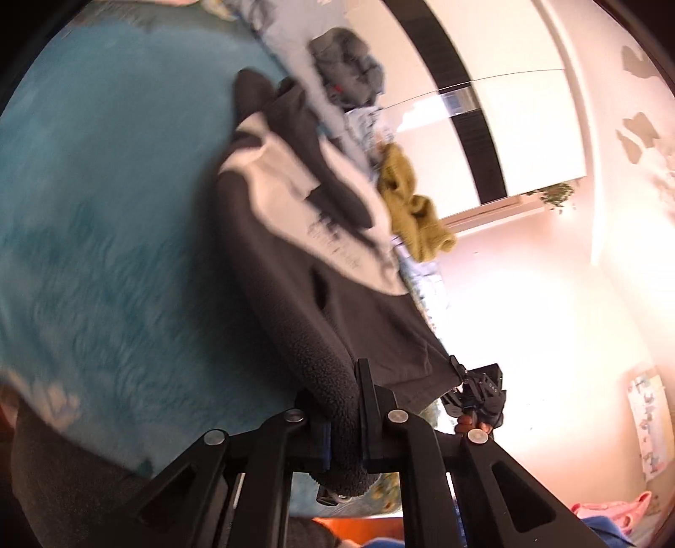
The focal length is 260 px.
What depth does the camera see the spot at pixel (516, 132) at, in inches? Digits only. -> 53.4
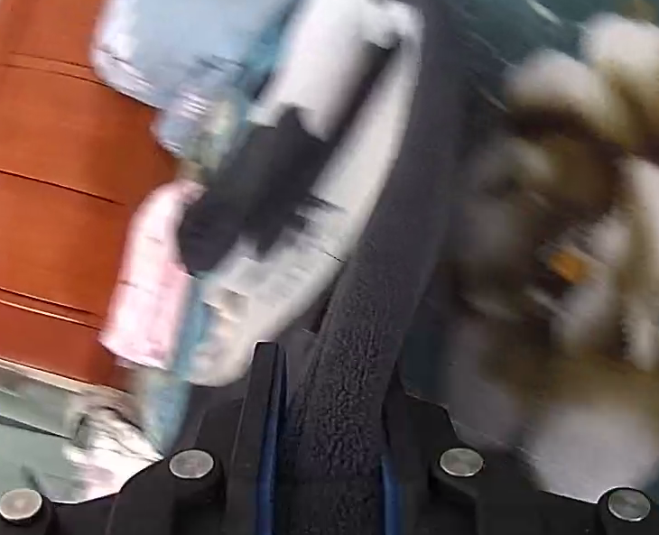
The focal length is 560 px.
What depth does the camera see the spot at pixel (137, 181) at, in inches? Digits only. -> 47.8
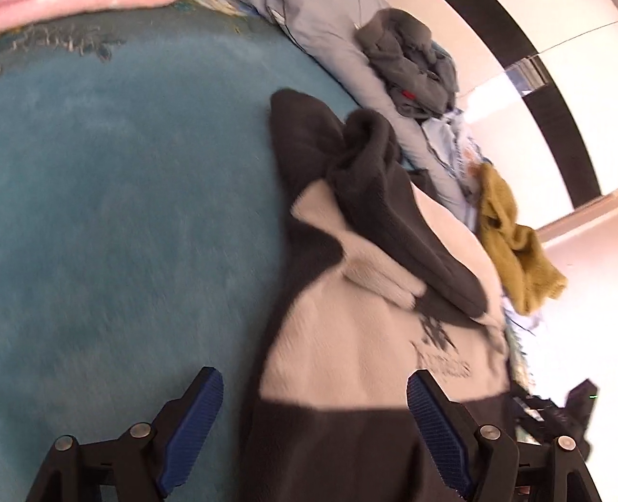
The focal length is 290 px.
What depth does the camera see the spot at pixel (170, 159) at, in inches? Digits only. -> 6.2
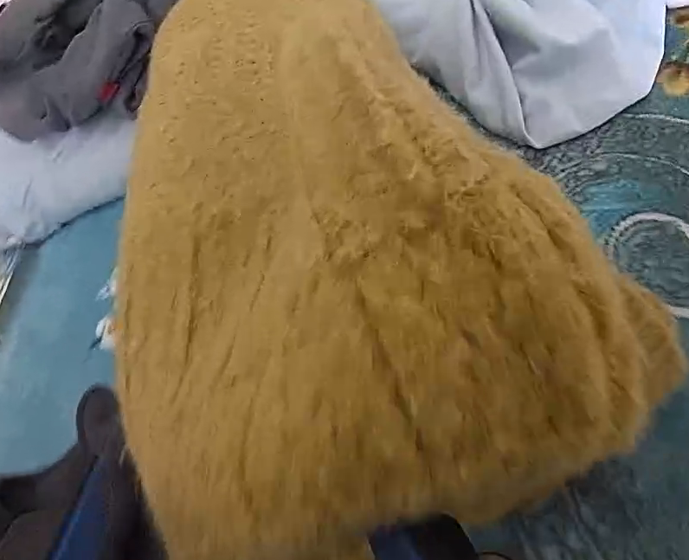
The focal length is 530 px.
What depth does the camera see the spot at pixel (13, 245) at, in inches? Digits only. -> 23.5
